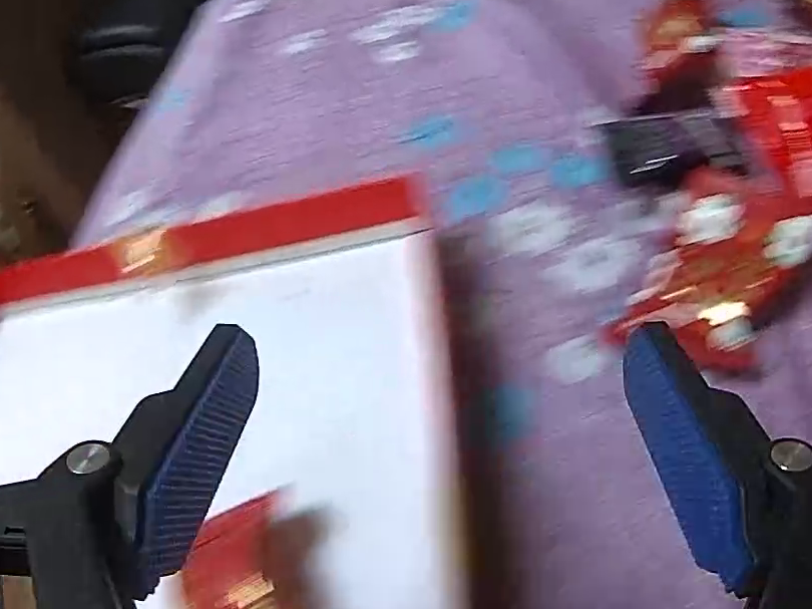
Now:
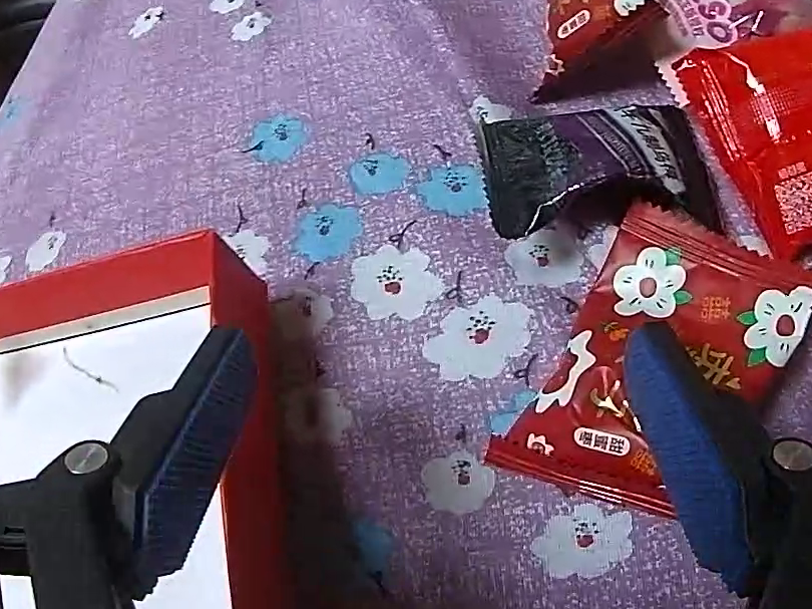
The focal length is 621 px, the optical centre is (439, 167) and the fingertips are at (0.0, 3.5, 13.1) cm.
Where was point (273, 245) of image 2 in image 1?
[432, 204]
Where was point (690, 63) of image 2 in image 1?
[740, 88]
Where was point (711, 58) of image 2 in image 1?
[754, 85]
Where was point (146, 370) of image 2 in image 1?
[333, 288]
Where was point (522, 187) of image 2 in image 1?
[630, 160]
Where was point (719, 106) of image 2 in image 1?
[758, 117]
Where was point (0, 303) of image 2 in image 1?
[197, 234]
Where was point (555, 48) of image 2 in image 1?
[648, 76]
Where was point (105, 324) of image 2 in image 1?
[300, 253]
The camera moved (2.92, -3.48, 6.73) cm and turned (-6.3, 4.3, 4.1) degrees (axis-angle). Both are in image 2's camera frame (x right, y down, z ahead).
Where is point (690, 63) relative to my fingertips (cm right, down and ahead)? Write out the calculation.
Same point in image 1: (740, 88)
Lens distortion: too large to triangulate
Estimated depth: about 15.4 cm
Right of the camera: about 6.7 cm
Down from the camera: about -2.8 cm
From the fingertips = (right, down, depth) - fingertips = (6.7, -2.8, 15.4) - (0.0, 3.5, 13.1) = (6.7, -6.3, 2.3) cm
Would the fingertips close on that exact spot? no
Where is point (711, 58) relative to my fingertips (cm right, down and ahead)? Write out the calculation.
Same point in image 1: (754, 85)
Lens distortion: too large to triangulate
Estimated depth: about 14.8 cm
Right of the camera: about 7.0 cm
Down from the camera: about -2.8 cm
From the fingertips = (right, down, depth) - fingertips = (7.0, -2.8, 14.8) - (0.0, 3.5, 13.1) = (7.0, -6.3, 1.7) cm
Would the fingertips close on that exact spot? no
